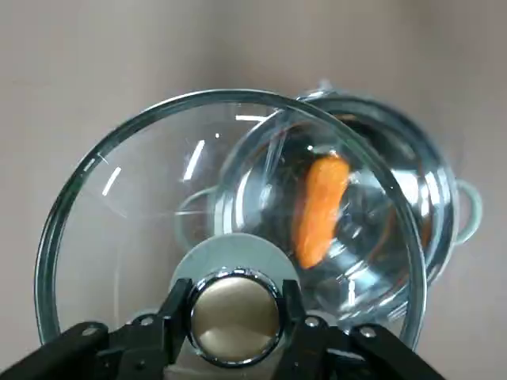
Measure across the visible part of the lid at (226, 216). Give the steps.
Physical size ≈ 22.5 cm
Edges: (50, 214), (413, 219)
Size in pixels = √((413 - 50)² + (219 - 214)²) = 363 px
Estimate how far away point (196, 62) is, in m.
0.394
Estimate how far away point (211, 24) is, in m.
0.391
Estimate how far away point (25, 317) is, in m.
0.406
